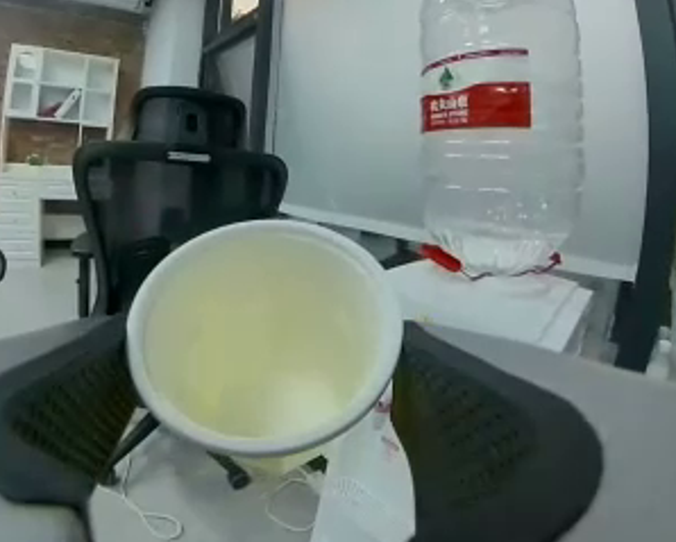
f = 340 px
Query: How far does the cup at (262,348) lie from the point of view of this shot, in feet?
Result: approx. 0.3 feet
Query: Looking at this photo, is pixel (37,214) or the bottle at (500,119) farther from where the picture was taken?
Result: pixel (37,214)
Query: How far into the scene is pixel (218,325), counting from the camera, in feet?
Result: approx. 0.3 feet
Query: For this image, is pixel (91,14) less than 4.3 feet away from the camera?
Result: no
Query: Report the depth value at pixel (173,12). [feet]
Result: approx. 5.8 feet
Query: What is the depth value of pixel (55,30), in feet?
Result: approx. 5.8 feet
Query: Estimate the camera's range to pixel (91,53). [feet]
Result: approx. 6.7 feet
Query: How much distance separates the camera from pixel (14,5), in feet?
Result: approx. 4.7 feet
